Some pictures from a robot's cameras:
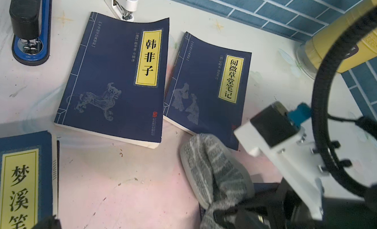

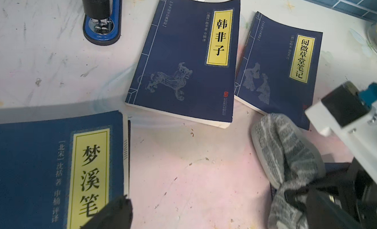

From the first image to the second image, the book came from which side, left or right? left
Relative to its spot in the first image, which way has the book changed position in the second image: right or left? right
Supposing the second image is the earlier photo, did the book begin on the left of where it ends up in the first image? no
